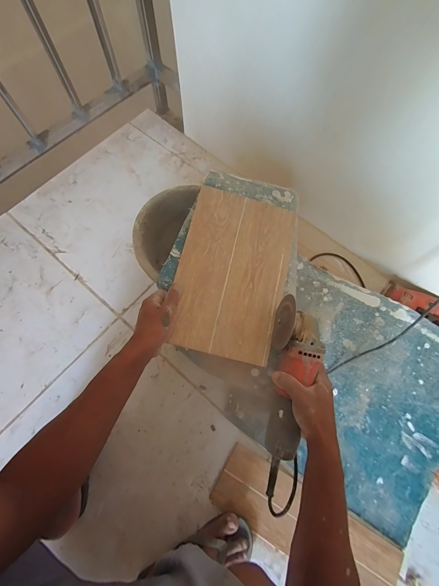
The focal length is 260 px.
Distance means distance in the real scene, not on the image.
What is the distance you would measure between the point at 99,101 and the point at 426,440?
4.183 feet

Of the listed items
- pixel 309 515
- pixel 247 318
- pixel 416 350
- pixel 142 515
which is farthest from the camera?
pixel 416 350

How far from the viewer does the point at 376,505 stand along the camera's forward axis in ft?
1.891

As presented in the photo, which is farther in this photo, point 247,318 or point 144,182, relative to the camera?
point 144,182

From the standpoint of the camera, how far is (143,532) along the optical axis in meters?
0.551

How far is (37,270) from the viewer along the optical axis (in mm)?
736

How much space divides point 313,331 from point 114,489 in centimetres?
55.8

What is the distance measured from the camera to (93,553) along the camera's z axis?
0.535 meters

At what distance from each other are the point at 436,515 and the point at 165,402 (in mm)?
656

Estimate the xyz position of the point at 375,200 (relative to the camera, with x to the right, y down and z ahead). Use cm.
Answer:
(39.1, -23.1, 65.0)

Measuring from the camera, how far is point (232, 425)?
24.20 inches

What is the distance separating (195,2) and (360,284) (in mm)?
793

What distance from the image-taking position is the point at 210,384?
64.8 centimetres

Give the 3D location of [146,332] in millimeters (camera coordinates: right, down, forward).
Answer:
(-120, 64, 428)

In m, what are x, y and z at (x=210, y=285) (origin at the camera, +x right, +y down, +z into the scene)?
(-0.017, -0.015, 0.505)

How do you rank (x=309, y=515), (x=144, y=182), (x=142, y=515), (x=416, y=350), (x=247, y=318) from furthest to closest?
(x=144, y=182) → (x=416, y=350) → (x=142, y=515) → (x=247, y=318) → (x=309, y=515)

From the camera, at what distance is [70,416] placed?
36.6 cm

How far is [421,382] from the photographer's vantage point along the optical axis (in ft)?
2.014

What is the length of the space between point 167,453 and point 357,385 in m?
0.479

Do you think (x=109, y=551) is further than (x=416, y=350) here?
No

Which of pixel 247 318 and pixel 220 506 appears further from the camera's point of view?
pixel 220 506

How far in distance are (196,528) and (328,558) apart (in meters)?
0.339

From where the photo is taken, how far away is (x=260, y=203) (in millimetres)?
565
